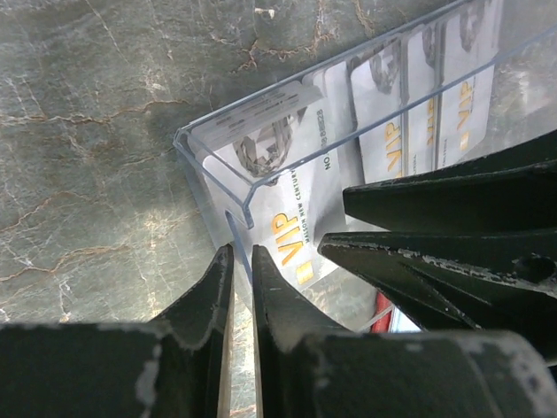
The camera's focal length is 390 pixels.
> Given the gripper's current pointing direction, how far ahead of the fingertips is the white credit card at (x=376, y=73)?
8.5 cm
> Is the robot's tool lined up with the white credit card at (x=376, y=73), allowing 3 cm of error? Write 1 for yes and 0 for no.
0
